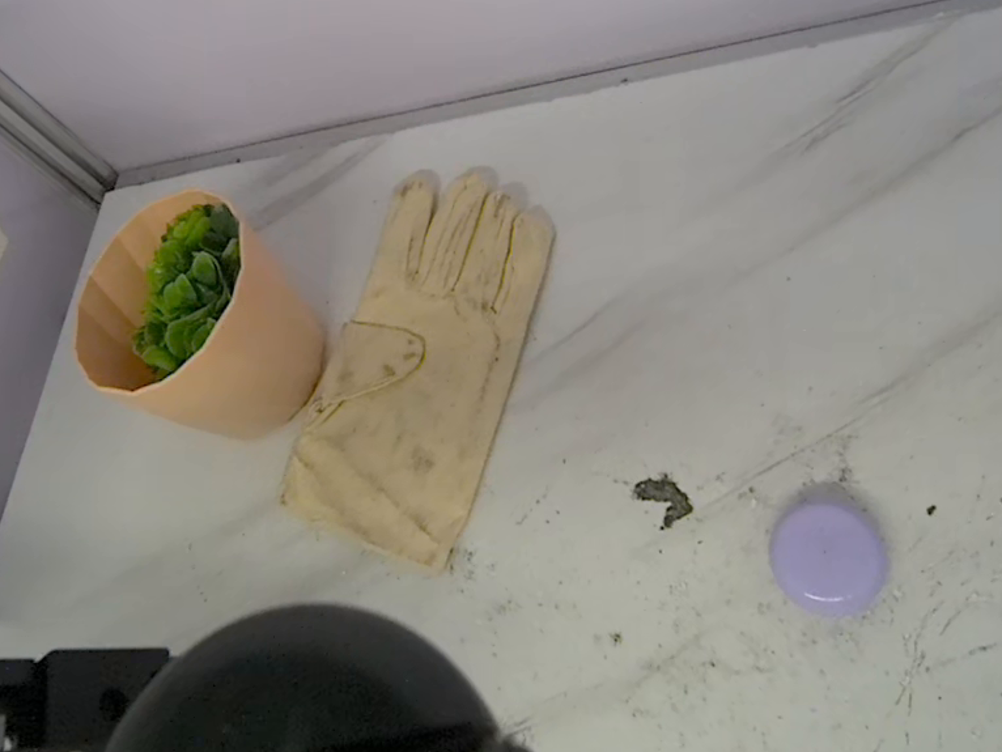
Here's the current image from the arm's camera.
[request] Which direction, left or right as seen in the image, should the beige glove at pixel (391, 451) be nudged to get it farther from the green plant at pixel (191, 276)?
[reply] right
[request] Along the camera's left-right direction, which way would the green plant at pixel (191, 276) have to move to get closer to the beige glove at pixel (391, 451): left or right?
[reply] right
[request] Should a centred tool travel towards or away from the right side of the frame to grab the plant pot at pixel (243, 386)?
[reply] away from
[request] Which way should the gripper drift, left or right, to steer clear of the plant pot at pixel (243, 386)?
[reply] right
